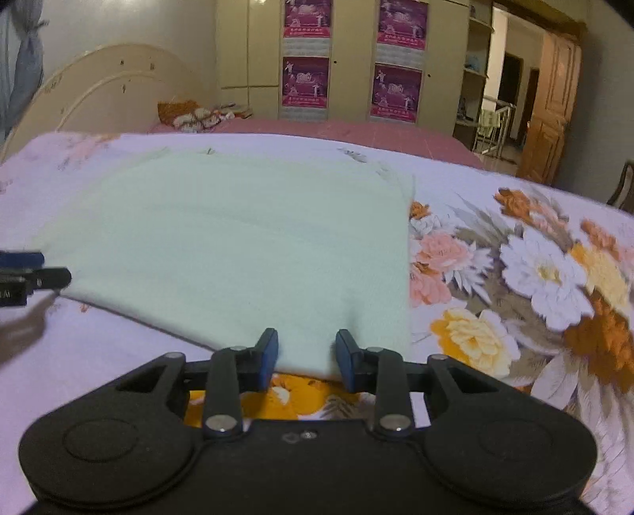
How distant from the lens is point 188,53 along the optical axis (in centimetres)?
164.6

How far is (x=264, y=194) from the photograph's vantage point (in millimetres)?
278

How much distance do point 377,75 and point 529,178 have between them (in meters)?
2.004

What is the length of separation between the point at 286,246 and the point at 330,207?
6.4 centimetres

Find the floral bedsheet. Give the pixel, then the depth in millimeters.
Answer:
(515, 277), 217 millimeters

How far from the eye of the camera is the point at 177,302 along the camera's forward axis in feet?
0.563

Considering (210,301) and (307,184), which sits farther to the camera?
(307,184)

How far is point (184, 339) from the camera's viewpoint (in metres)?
0.156

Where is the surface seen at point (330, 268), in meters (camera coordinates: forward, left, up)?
(0.191, -0.012, 0.000)

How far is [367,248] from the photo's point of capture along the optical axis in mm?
208

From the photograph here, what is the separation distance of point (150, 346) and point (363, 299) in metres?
0.132

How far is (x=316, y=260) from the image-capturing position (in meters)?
0.197

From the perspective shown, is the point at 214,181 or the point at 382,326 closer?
the point at 382,326

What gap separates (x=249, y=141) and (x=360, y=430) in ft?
1.532

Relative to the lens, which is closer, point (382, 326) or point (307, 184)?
point (382, 326)

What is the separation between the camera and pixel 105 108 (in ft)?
3.606

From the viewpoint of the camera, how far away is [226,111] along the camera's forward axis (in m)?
2.151

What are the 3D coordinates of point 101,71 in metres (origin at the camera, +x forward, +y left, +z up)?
(0.961, 1.085, 1.025)
